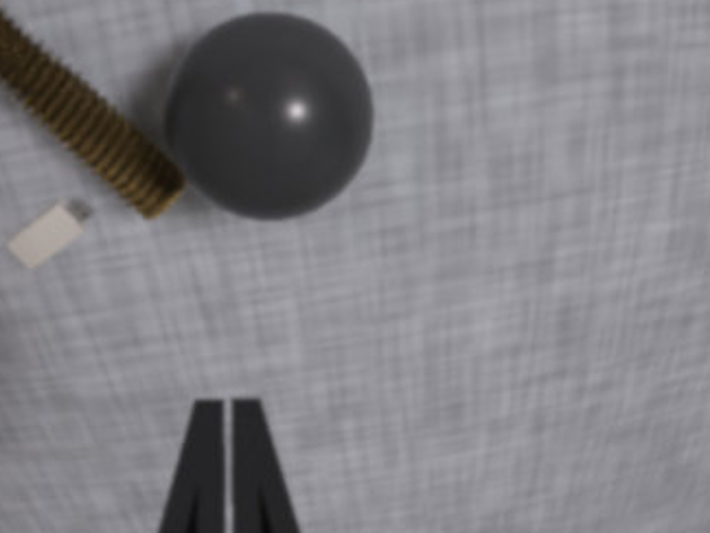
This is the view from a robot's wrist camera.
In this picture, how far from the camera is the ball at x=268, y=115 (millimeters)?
Approx. 160 millimetres.

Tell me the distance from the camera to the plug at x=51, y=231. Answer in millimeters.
Approx. 220 millimetres.

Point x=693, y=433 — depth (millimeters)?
Approx. 355 millimetres.

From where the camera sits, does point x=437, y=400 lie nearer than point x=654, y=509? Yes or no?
Yes.

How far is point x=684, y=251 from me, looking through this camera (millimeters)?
Approx. 279 millimetres.

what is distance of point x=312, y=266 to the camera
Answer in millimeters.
Approx. 252 millimetres.

